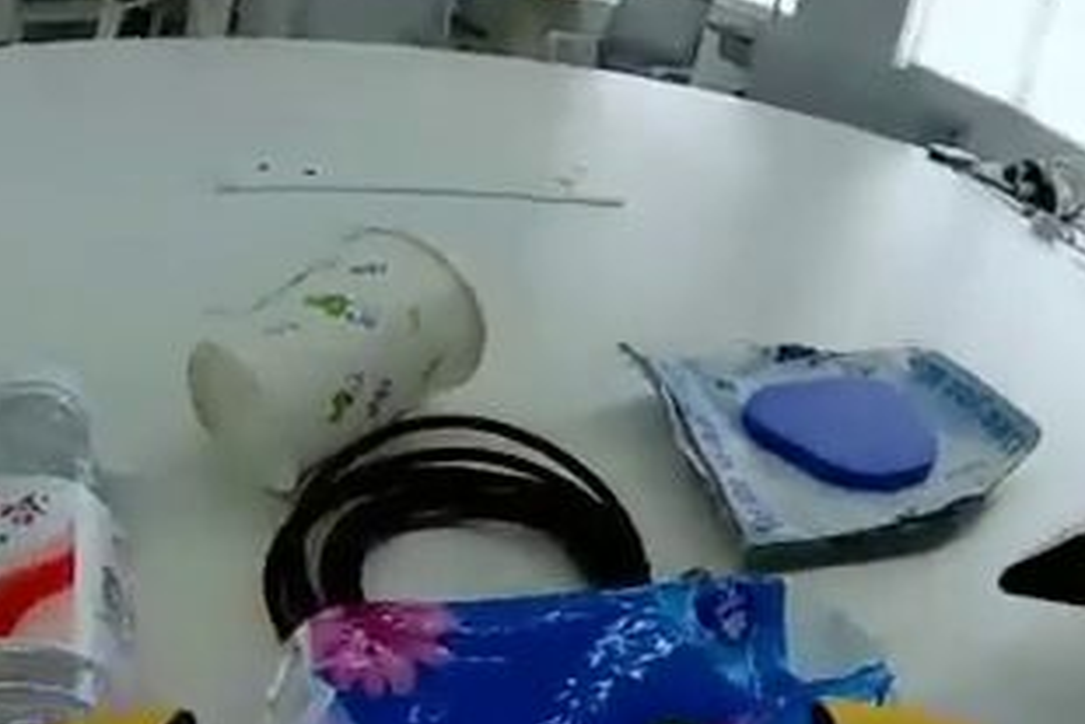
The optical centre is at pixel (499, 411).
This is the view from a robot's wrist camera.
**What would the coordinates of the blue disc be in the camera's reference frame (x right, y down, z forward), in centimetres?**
15.2, 1.9, 29.6

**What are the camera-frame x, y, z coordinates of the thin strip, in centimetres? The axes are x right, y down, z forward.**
-4.9, -13.3, 47.9

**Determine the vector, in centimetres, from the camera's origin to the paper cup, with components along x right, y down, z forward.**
-4.8, -1.1, 21.4

